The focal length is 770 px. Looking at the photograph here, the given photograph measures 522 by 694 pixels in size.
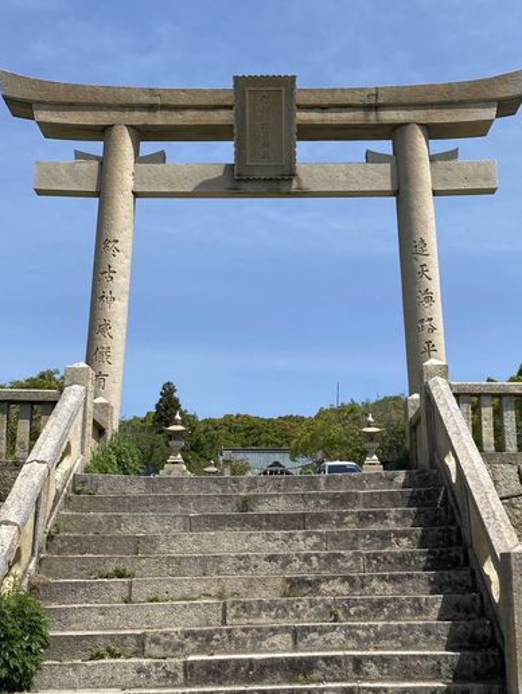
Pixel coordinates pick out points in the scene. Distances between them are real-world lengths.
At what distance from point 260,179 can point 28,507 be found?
22.3ft

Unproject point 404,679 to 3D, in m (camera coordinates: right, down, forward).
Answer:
(0.91, 2.12, 4.75)

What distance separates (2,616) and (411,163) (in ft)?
28.1

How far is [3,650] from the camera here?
459cm

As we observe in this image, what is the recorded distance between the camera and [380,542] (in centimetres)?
612

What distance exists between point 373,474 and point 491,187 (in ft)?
18.9

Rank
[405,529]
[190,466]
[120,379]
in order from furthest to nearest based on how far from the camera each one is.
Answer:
[190,466] > [120,379] > [405,529]

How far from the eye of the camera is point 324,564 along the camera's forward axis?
587 cm

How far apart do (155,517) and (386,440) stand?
83.4 ft

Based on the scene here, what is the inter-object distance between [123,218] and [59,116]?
179 cm

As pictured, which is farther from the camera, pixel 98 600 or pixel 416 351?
pixel 416 351

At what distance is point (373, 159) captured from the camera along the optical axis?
1142cm

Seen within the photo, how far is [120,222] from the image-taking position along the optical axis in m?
10.8

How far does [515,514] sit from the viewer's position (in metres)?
6.78

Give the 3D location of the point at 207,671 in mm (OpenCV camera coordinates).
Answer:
(-338, 2067, 4751)

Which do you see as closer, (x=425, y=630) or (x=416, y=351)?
(x=425, y=630)

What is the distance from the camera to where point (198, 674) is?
4.75 m

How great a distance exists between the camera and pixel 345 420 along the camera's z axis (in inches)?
1463

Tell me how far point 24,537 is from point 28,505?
0.77 ft

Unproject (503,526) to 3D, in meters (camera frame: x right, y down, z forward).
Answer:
(1.67, 1.23, 5.18)

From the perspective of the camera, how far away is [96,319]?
1045cm

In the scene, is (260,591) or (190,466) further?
(190,466)

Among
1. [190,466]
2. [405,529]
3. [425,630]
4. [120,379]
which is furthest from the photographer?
[190,466]
